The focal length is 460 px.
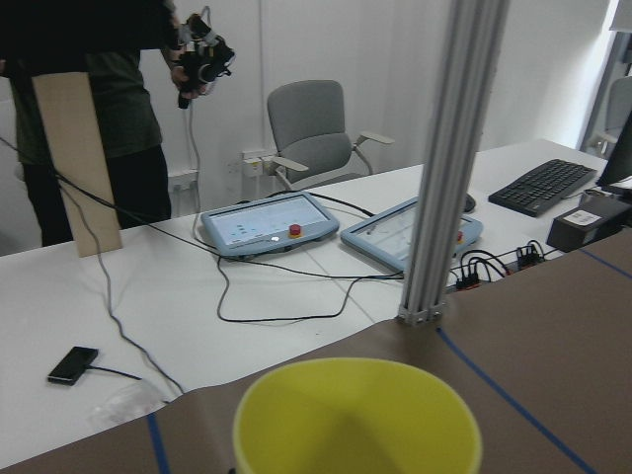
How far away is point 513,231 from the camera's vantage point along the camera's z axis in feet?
3.411

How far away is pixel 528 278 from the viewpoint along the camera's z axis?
32.89 inches

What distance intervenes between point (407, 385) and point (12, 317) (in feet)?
2.699

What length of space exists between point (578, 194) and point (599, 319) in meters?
0.619

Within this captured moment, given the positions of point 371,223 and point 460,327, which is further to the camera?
point 371,223

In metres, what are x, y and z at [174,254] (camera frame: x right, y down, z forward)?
(-0.292, 0.032, 0.944)

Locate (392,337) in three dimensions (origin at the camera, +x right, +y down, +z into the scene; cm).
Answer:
(11.6, 15.0, 69.7)

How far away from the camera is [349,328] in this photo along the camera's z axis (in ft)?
2.451

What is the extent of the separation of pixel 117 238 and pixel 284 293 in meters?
0.376

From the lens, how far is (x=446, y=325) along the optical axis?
2.327 feet

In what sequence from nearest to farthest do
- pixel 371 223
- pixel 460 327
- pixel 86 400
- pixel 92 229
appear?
1. pixel 86 400
2. pixel 460 327
3. pixel 92 229
4. pixel 371 223

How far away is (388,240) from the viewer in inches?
38.96

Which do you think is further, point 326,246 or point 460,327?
point 326,246

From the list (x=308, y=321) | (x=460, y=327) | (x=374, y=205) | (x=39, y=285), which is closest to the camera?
(x=460, y=327)

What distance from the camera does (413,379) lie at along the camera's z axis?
19.0 centimetres

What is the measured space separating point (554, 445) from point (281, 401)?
19.02 inches

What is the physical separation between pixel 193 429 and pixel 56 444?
161 mm

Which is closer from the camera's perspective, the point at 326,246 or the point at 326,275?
the point at 326,275

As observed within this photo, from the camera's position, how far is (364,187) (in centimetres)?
122.3

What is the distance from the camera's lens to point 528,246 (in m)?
0.959

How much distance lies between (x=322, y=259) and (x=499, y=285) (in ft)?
1.114

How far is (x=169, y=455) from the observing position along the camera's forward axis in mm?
489

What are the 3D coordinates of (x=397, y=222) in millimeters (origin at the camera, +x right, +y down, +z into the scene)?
(187, -37, 1053)
